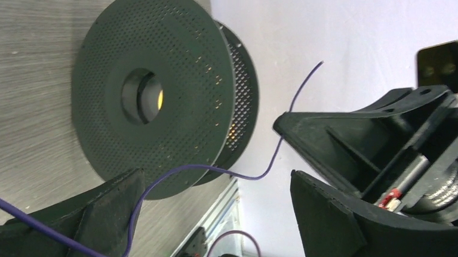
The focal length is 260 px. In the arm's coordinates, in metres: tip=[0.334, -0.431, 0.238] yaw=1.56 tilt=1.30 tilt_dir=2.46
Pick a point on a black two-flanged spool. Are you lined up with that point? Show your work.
Black two-flanged spool: pixel (165, 84)
Going straight down, the gripper lands at: (7, 160)
Error right in the image ≈ 0.056 m
Error up in the image ≈ 0.069 m
Image right, in the arm's axes = (cos(yaw), sin(yaw)) = (cos(1.56), sin(1.56)) = (0.011, 1.000)
Image up, in the arm's axes = (-sin(yaw), cos(yaw)) = (-1.000, 0.011)
Move = error right × image right + error up × image up = 0.056 × (0.011, 1.000) + 0.069 × (-1.000, 0.011) = (-0.068, 0.057) m
New position = tip + move = (0.334, -0.431) + (-0.068, 0.057) = (0.266, -0.374) m
Length of the move = √((-0.068)² + 0.057²) = 0.089 m
Lined up (within 0.02 m)? 0.089 ≥ 0.02, so no
